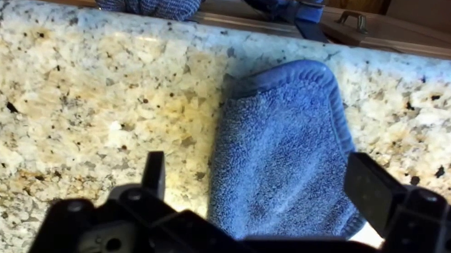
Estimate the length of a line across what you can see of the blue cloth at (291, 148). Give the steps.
Actual span ≈ 12.0 cm
Edge pixels: (214, 149), (354, 148)
Span in the image = √((354 − 214)² + (149 − 148)²) = 140 px
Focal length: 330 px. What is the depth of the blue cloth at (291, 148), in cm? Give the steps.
Depth = focal length × actual span ÷ span in the image = 330 × 12.0 ÷ 140 = 28.3 cm
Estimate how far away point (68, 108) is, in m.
0.274
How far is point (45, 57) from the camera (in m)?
0.255
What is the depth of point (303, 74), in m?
0.232
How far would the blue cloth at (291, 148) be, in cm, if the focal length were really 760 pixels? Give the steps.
Depth = focal length × actual span ÷ span in the image = 760 × 12.0 ÷ 140 = 65.1 cm
